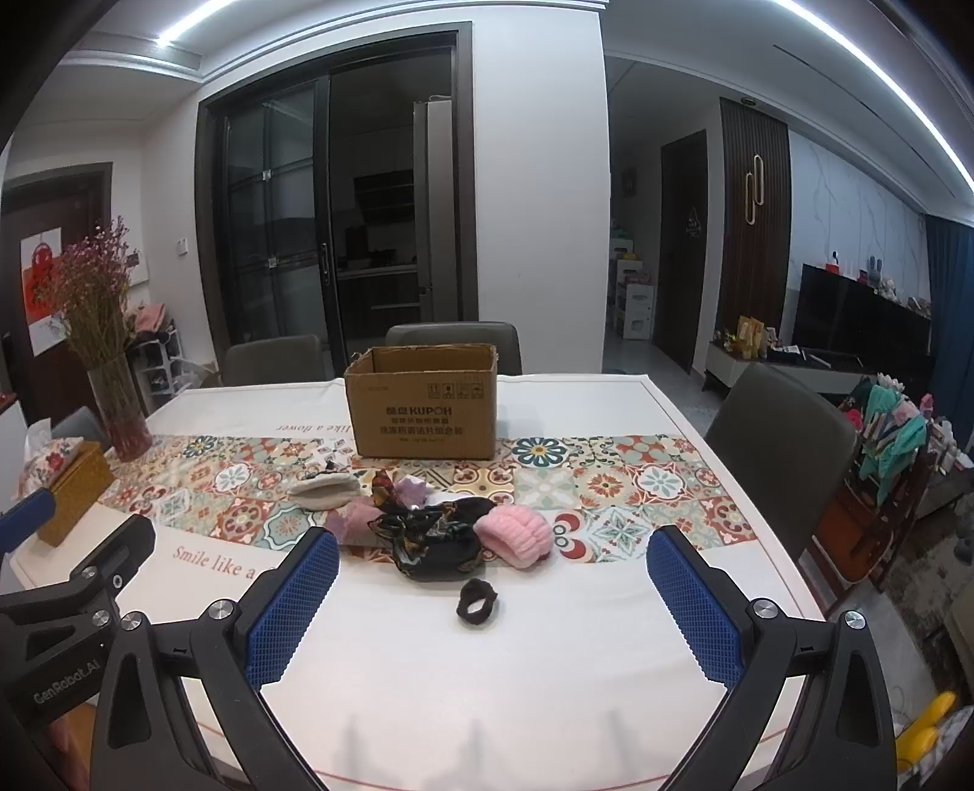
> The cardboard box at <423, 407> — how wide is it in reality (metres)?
0.236 metres
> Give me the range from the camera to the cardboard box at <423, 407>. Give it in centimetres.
56.6 centimetres
